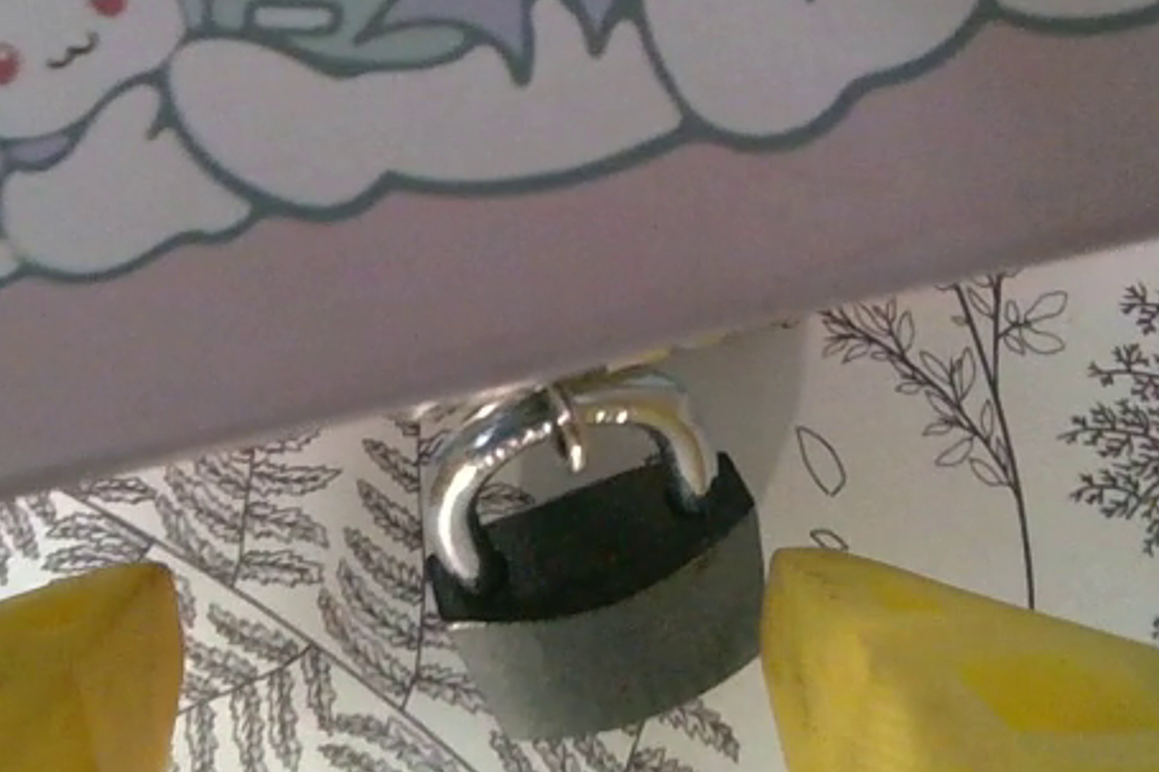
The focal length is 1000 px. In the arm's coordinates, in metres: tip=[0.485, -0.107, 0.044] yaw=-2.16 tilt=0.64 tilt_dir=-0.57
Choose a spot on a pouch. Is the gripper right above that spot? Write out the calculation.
Pouch: pixel (396, 14)
Where the gripper would land: (471, 602)
Gap right in the image ≈ -0.003 m
Gap up in the image ≈ 0.037 m
Image right, in the arm's axes = (cos(yaw), sin(yaw)) = (cos(-2.16), sin(-2.16)) = (-0.556, -0.831)
Image up, in the arm's axes = (-sin(yaw), cos(yaw)) = (0.831, -0.556)
Move = gap right · image right + gap up · image up = -0.003 · (-0.556, -0.831) + 0.037 · (0.831, -0.556) = (0.032, -0.018) m
Target = tip + move = (0.485, -0.107) + (0.032, -0.018) = (0.517, -0.125) m
Length of the move = √(0.032² + (-0.018)²) = 0.037 m
Lined up (within 0.02 m)? 0.037 ≥ 0.02, so no
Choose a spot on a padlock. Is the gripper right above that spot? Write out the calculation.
Padlock: pixel (597, 582)
Where the gripper would land: (471, 602)
Gap right in the image ≈ 0.012 m
Gap up in the image ≈ 0.002 m
Image right, in the arm's axes = (cos(yaw), sin(yaw)) = (cos(-2.16), sin(-2.16)) = (-0.556, -0.831)
Image up, in the arm's axes = (-sin(yaw), cos(yaw)) = (0.831, -0.556)
Move = gap right · image right + gap up · image up = 0.012 · (-0.556, -0.831) + 0.002 · (0.831, -0.556) = (-0.005, -0.011) m
Target = tip + move = (0.485, -0.107) + (-0.005, -0.011) = (0.480, -0.118) m
Length of the move = √((-0.005)² + (-0.011)²) = 0.012 m
Lined up (within 0.02 m)? 0.012 < 0.02, so yes
